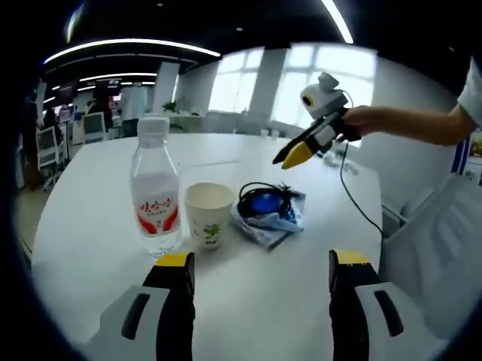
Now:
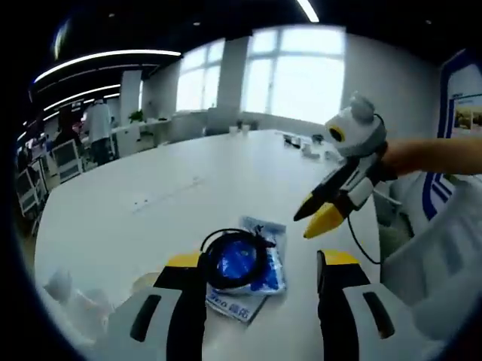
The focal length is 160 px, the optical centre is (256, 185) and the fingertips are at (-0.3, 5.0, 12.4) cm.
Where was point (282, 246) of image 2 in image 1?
[302, 207]
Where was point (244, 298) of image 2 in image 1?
[269, 230]
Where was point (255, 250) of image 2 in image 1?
[281, 198]
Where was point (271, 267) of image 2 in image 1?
[292, 211]
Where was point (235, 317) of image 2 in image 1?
[260, 240]
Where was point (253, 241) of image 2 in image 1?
[280, 194]
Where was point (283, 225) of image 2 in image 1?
[304, 194]
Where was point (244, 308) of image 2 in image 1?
[268, 236]
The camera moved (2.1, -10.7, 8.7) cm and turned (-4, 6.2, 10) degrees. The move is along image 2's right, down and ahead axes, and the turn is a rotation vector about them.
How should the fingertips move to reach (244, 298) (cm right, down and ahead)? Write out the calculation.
In image 1: (269, 230)
Lens distortion: too large to triangulate
Depth by eye: about 19.0 cm
Right of the camera: about -1.8 cm
Down from the camera: about 16.4 cm
Offset = (right, down, depth) - fingertips = (-1.8, 16.4, 19.0) - (-0.3, 5.0, 12.4) = (-1.5, 11.4, 6.6) cm
Would closing now pinch that exact spot? no
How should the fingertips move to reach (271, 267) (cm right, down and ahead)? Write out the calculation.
In image 1: (292, 211)
Lens distortion: too large to triangulate
Depth by eye: about 23.3 cm
Right of the camera: about 2.4 cm
Down from the camera: about 13.2 cm
Offset = (right, down, depth) - fingertips = (2.4, 13.2, 23.3) - (-0.3, 5.0, 12.4) = (2.7, 8.2, 10.9) cm
Would closing now pinch that exact spot? no
